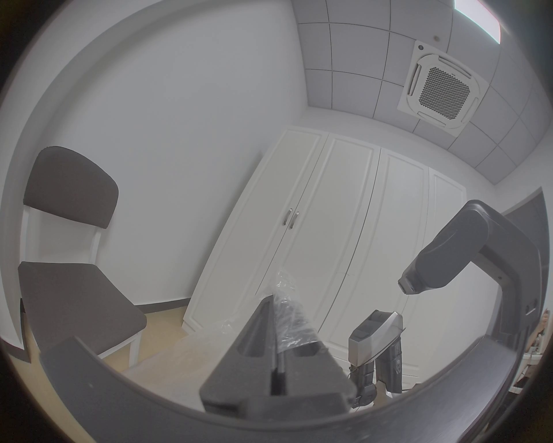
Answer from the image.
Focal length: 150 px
Depth reading at pixel x=321, y=153? Round it. Answer in a sentence.
=> In this image, the depth of pixel x=321, y=153 is roughly 0.95 meters.
Pixel x=175, y=303 and pixel x=337, y=223: distance? Round it. Tell me briefly.
=> Pixel x=175, y=303 and pixel x=337, y=223 are 1.39 meters apart.
Depth estimate for pixel x=175, y=303, please. Round it. Tell me briefly.
=> The depth at pixel x=175, y=303 is 1.01 meters.
How far into the scene is pixel x=388, y=207, counting from the camera? Round it. Answer in a sentence.
=> Relative to the camera, pixel x=388, y=207 sits at a depth of 0.74 meters.
What's the camera's distance to pixel x=272, y=165? Round it. Tell me briefly.
=> Pixel x=272, y=165 lies at roughly 1.02 meters from the camera.
What's the camera's distance to pixel x=337, y=223? Round it. Tell me briefly.
=> The distance between the lens and pixel x=337, y=223 is 0.79 meters.
is the camera less than 2 meters away from pixel x=261, y=169
=> yes
Estimate the camera's range to pixel x=176, y=327. Round it. Tell me briefly.
=> The depth of pixel x=176, y=327 is 0.81 meters.
